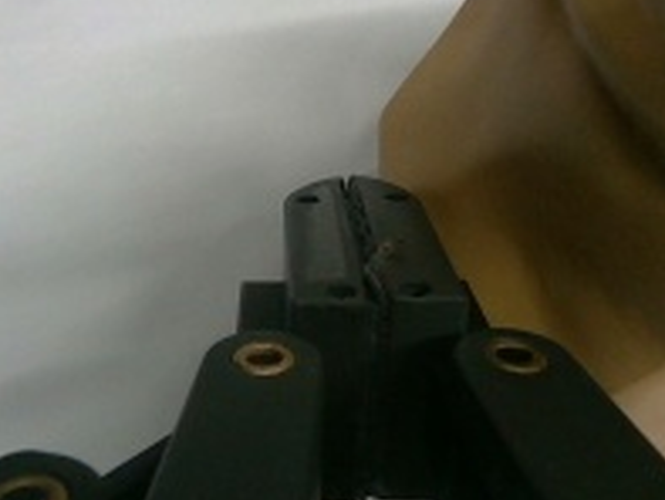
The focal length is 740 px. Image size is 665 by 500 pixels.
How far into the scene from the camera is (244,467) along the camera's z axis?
2.28 inches

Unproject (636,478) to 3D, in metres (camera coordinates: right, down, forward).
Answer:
(0.023, 0.017, 0.058)

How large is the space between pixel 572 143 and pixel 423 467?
38mm

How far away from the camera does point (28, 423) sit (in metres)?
0.100

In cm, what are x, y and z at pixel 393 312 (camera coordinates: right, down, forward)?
(0.6, 0.6, 7.7)

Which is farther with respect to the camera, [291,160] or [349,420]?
[291,160]

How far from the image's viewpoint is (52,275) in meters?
0.110

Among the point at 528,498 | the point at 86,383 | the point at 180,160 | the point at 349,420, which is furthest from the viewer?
the point at 180,160

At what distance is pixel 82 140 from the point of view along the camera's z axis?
122mm

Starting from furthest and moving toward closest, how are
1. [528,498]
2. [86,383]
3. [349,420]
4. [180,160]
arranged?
[180,160]
[86,383]
[349,420]
[528,498]

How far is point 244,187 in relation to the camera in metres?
0.124

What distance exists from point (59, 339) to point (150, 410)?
0.057 feet

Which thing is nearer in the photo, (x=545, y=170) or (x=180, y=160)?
(x=545, y=170)

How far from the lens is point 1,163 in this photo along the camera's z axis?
117 millimetres

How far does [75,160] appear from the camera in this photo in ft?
0.395

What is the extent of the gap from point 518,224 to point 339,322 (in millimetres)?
27

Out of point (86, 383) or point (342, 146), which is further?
point (342, 146)

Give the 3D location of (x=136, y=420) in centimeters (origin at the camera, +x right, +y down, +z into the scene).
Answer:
(-2.8, 2.4, 10.3)

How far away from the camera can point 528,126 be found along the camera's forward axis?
8.4 cm

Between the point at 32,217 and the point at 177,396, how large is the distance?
0.038 metres

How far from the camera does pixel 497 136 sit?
0.088 metres

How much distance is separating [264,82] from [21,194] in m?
0.048
